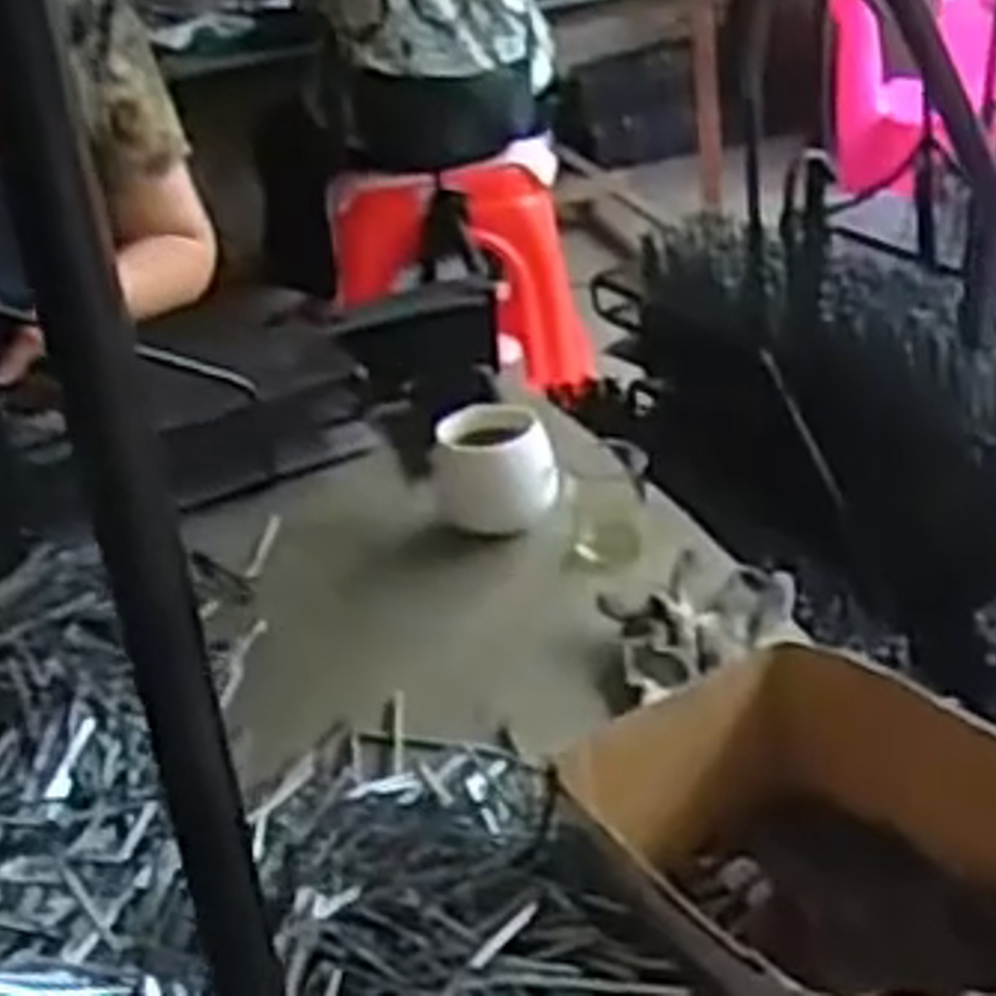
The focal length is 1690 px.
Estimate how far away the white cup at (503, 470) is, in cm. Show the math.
Edge pixels: (495, 402), (496, 537)
True span ≈ 9.9 cm
Span in pixels = √((496 - 495)² + (537 - 402)²) = 135 px
Distance from the camera = focal length · true span / span in pixels = 1690 · 9.9 / 135 = 123.9 cm
